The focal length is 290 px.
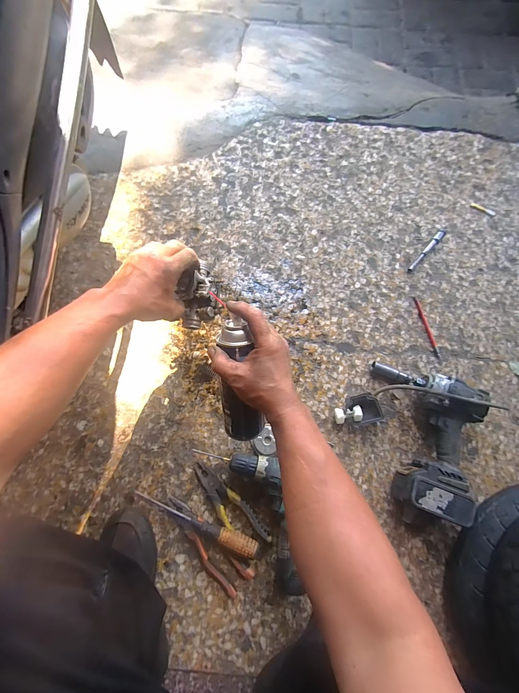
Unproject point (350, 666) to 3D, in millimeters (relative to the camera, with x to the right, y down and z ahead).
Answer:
(72, 252, 233)

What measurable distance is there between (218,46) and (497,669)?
1592mm

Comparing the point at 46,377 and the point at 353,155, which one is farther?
the point at 353,155

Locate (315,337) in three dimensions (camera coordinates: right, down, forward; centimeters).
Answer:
(12.2, -2.0, 63.9)

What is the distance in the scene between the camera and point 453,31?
1.068m

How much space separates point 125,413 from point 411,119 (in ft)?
3.427

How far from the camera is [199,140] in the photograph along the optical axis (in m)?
0.751

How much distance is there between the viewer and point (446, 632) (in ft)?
1.660

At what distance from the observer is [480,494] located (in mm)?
567

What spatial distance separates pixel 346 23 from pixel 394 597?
167.9 cm

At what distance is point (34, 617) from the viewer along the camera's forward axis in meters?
0.214

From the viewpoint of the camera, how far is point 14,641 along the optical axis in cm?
19.5

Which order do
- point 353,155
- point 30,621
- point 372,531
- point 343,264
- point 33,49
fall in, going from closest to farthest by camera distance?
point 30,621 < point 372,531 < point 33,49 < point 343,264 < point 353,155

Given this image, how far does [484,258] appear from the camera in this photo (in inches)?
27.22

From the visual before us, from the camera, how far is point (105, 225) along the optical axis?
686 mm

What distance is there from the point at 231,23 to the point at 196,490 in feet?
4.909

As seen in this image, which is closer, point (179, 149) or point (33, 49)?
point (33, 49)

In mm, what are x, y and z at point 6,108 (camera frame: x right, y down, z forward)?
(-254, -239, 280)

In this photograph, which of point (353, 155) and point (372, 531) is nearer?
point (372, 531)

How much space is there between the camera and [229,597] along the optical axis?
0.514 m

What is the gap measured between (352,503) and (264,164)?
2.536 feet

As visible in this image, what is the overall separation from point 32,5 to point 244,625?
2.914ft

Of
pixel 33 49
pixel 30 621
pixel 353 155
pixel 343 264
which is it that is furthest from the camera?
pixel 353 155
